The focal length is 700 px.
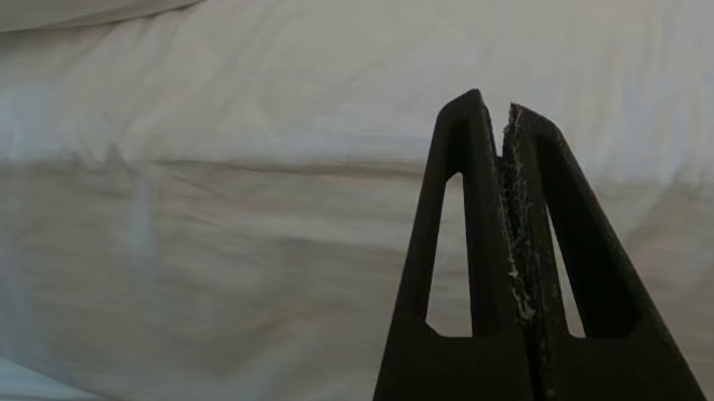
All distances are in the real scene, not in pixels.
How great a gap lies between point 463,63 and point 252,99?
0.115 m

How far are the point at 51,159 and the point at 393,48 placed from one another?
19.4 cm

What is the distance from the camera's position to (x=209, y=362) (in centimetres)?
48.6

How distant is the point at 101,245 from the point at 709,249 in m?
0.345

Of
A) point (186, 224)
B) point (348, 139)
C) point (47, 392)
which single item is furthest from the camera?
point (47, 392)

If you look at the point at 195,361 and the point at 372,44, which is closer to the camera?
the point at 372,44

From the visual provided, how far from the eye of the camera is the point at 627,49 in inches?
14.55

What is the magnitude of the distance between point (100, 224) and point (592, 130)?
28.1 cm

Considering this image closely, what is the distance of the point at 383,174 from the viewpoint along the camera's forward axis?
37.2 centimetres

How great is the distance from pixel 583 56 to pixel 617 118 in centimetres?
4.2

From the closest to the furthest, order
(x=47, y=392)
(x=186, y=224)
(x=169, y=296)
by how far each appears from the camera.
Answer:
(x=186, y=224), (x=169, y=296), (x=47, y=392)

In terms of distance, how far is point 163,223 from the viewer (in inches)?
16.34

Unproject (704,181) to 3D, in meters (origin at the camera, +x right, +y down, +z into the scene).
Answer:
(0.177, -0.009, 0.339)

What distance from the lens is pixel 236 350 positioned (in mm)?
473

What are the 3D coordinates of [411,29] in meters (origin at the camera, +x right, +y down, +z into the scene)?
(0.031, -0.095, 0.386)

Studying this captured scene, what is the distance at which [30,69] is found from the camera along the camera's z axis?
0.410 metres

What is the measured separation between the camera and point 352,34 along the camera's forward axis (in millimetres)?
389

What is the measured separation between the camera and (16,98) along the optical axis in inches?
16.01

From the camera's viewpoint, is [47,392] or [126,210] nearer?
[126,210]

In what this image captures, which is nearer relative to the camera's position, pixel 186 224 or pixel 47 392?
pixel 186 224

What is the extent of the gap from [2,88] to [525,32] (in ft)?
0.949

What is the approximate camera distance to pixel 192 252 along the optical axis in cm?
42.3

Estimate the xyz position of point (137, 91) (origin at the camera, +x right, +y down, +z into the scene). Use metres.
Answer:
(-0.117, -0.060, 0.396)
